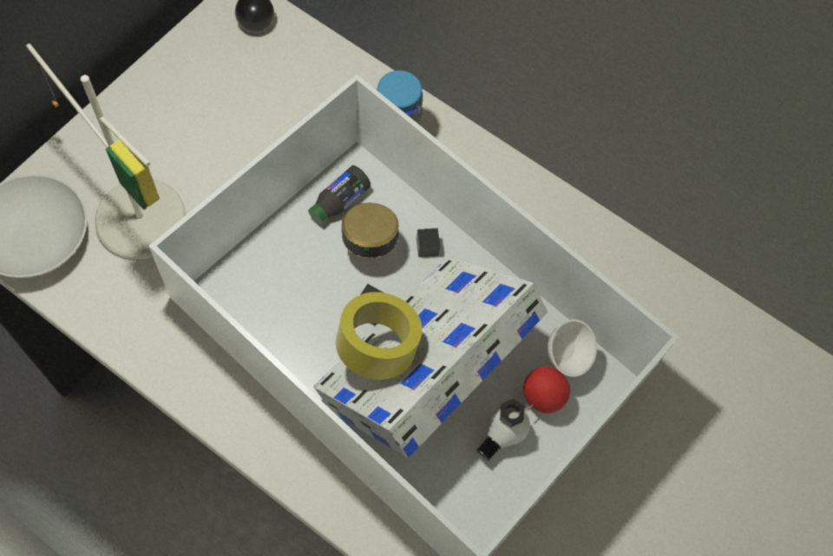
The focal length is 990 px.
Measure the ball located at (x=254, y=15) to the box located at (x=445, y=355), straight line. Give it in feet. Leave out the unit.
2.3
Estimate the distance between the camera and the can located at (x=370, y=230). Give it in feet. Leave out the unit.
4.8
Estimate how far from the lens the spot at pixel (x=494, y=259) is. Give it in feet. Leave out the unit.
5.1
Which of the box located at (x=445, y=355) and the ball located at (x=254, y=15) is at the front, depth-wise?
box
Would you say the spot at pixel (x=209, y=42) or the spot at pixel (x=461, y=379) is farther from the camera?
spot at pixel (x=209, y=42)
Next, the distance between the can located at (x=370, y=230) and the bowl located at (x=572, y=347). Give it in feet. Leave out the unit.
1.1
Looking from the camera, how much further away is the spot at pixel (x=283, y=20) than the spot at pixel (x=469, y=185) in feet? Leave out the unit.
0.9
